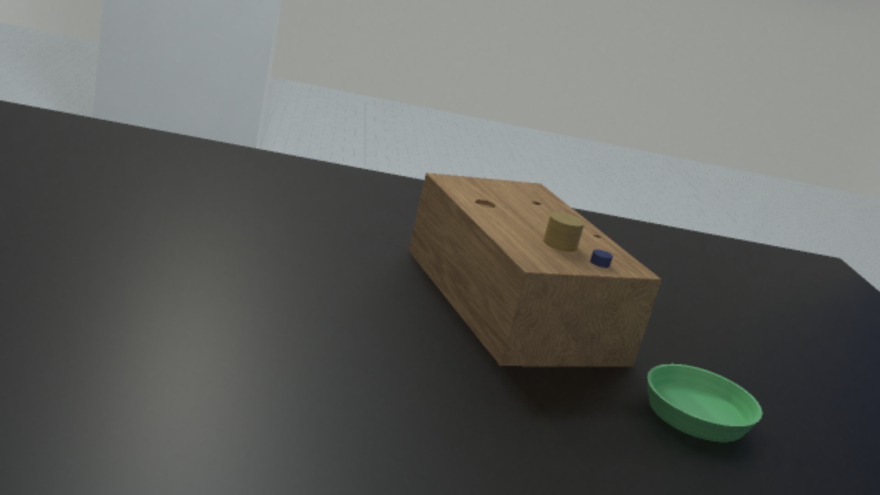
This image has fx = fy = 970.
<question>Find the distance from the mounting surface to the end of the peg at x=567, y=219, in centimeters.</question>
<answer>2 centimeters</answer>
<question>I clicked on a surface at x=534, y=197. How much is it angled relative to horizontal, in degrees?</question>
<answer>1°</answer>
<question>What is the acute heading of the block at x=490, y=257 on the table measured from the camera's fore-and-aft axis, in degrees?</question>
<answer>26°</answer>
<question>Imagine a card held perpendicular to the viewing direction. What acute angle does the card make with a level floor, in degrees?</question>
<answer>69°</answer>
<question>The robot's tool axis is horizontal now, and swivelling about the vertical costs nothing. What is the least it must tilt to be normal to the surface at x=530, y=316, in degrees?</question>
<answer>0°</answer>
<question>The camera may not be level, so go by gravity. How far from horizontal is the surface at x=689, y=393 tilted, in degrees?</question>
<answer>1°</answer>
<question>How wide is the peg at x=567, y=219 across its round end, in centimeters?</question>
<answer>3 centimeters</answer>
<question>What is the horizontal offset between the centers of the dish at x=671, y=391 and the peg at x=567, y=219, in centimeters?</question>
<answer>14 centimeters</answer>
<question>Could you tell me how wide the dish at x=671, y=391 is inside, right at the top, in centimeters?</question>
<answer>8 centimeters</answer>
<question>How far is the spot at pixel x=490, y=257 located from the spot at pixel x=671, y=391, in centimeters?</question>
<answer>16 centimeters</answer>
